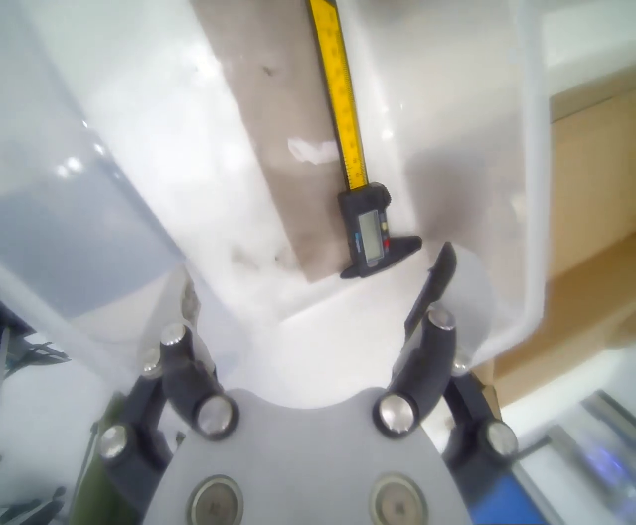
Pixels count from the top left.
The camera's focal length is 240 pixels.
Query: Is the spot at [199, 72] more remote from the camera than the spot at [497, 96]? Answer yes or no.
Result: no
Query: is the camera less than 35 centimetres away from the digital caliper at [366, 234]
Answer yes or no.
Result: yes
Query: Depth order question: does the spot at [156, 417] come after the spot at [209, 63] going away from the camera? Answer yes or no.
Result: no
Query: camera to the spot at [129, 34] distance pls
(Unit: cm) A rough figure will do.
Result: 12 centimetres
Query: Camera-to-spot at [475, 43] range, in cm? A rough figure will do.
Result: 15 centimetres
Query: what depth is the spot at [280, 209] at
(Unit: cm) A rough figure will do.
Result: 17 centimetres
